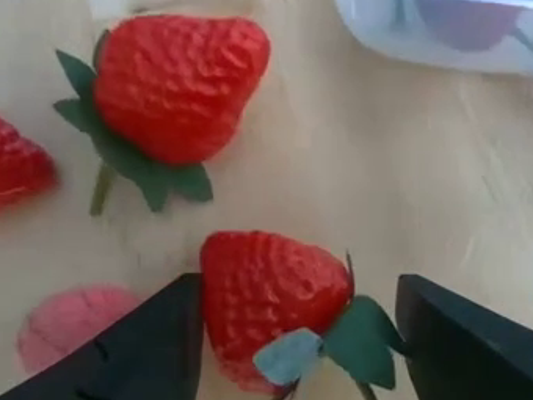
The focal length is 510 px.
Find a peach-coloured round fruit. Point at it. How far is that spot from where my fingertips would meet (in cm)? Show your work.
Where the fingertips would meet: at (315, 297), depth ≈ 10.9 cm
Peach-coloured round fruit: at (77, 312), depth ≈ 11.4 cm
Ahead = object depth − fingertip depth = 11.4 − 10.9 = 0.5 cm
Right of the fingertips ≈ -5.3 cm
Down from the fingertips ≈ 0.4 cm
Distance = √(ahead² + right² + down²) = √(0.5² + (-5.3)² + 0.4²) = 5.3 cm
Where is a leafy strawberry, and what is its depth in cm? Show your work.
Position in the image: (287, 314)
Edge pixels: (208, 333), (390, 358)
Span in the image = √((390 − 208)² + (358 − 333)²) = 184 px
True span ≈ 3.6 cm
Depth = focal length × true span / span in the image = 510 × 3.6 / 184 = 10.0 cm
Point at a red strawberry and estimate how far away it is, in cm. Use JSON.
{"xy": [276, 283], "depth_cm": 10.0}
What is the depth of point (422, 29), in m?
0.122
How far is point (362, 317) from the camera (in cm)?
10.1
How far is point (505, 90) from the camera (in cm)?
13.2
